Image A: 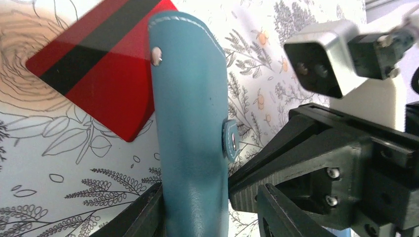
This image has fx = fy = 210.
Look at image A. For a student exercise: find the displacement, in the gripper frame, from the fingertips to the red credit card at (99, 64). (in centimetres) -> 5.5cm to the left / 5.2cm up / 3.0cm forward.
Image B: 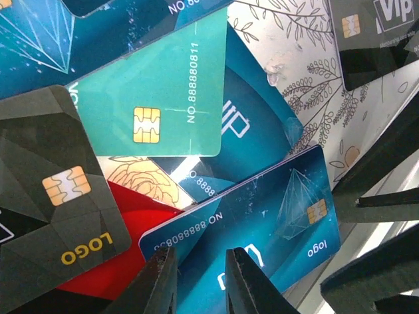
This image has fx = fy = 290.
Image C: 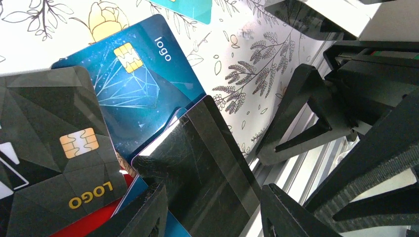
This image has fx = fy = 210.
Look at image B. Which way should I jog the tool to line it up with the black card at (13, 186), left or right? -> Left.
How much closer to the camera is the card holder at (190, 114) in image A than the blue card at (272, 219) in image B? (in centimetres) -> 3.5cm.
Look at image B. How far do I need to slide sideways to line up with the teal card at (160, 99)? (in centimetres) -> 1.4cm to the left.
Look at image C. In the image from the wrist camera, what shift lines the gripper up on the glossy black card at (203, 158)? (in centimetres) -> 0.6cm to the left / 0.2cm up.
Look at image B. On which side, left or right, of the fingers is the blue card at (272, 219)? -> Right.
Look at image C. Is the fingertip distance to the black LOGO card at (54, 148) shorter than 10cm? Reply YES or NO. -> YES.
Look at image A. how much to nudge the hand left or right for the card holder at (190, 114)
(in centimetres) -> 0.9cm to the left.
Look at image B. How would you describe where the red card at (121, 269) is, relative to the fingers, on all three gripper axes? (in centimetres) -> 2.6cm to the left / 0.1cm down / 0.3cm back.
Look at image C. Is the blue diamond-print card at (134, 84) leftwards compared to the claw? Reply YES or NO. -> YES.
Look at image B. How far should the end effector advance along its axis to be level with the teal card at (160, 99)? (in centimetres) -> 2.0cm.
